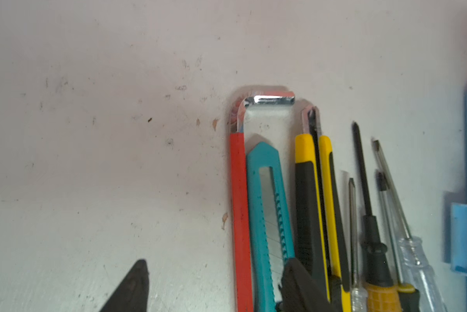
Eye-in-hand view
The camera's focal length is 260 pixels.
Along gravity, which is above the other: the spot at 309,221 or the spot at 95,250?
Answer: It's the spot at 309,221.
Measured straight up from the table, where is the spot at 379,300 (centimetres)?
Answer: It's 1.6cm up.
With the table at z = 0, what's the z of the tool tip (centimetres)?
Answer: The tips are 8.8cm up.
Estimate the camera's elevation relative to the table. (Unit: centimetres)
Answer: The camera is at 18.9cm.
